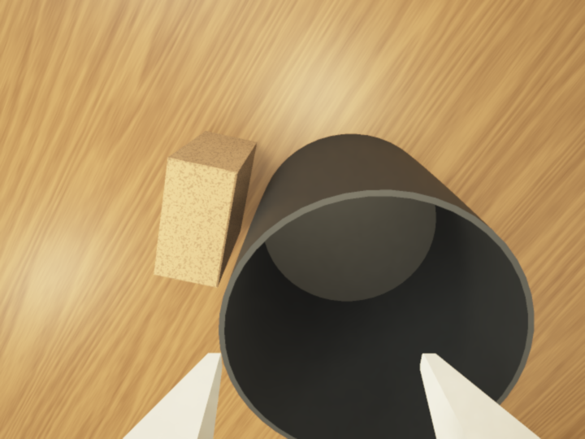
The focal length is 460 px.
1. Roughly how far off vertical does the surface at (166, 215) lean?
89°
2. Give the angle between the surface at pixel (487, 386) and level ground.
90°
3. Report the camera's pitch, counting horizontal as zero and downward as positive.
70°
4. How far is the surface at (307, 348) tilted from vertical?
1°
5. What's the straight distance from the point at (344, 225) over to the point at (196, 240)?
4 inches
